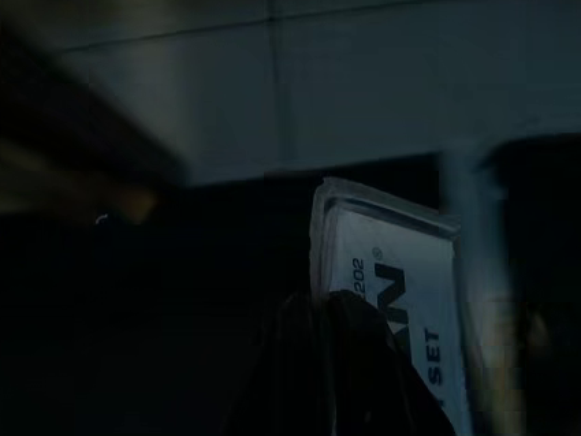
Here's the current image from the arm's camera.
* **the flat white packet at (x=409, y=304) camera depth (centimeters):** 13.4
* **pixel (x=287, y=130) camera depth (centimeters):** 70.4
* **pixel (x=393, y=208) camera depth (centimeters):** 14.0
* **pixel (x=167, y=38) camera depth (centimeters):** 74.5
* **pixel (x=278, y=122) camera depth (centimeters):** 70.5
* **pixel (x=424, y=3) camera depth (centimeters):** 72.6
